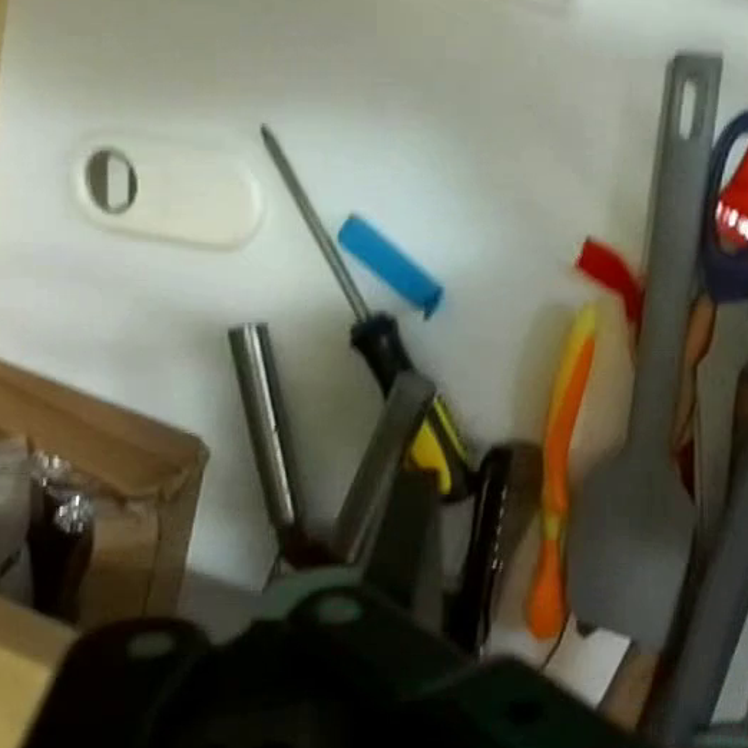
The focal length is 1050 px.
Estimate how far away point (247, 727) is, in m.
0.111
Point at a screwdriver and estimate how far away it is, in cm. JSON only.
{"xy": [440, 432], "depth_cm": 48.0}
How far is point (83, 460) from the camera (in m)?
0.512
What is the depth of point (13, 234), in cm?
54.5
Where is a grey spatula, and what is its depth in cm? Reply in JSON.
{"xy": [632, 522], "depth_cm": 47.0}
